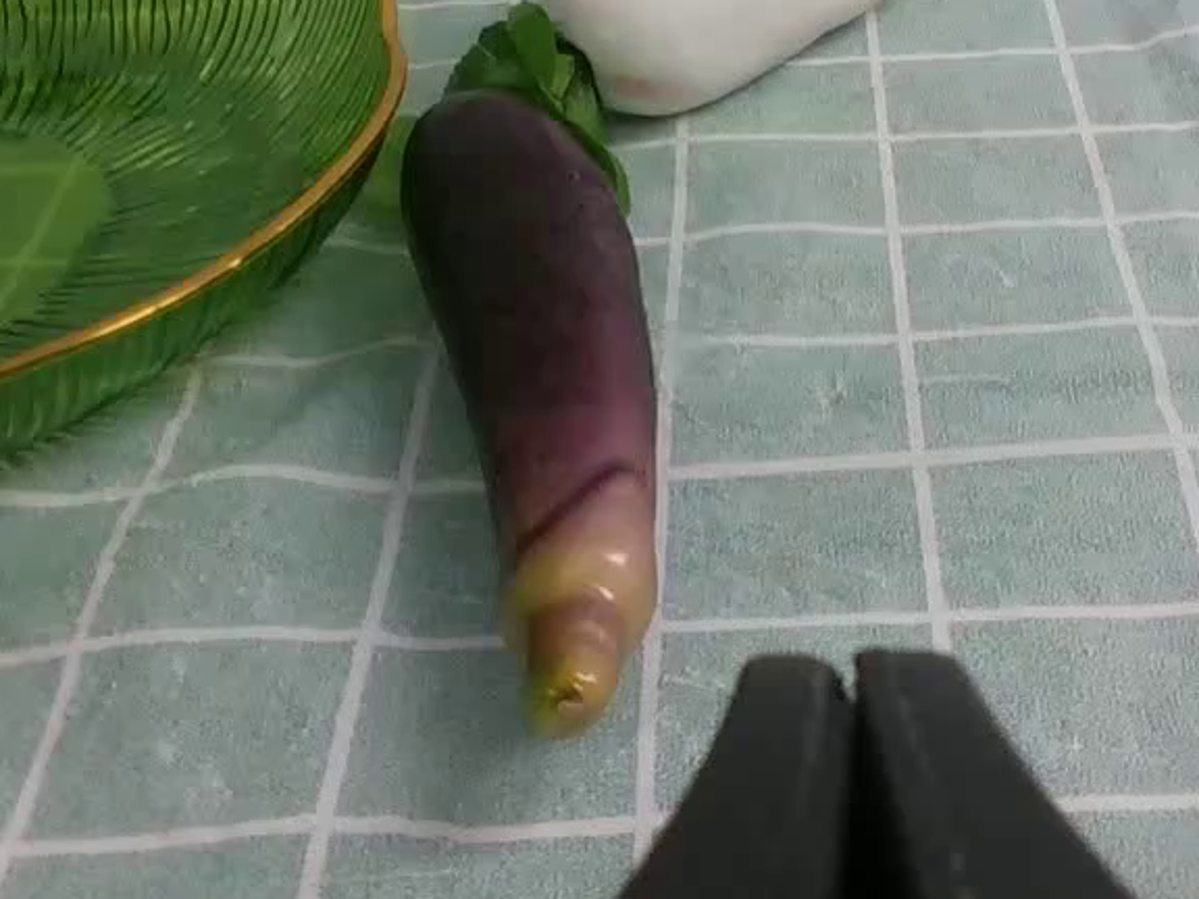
The real-world width of the eggplant at (552, 354) is close to 1.3in.
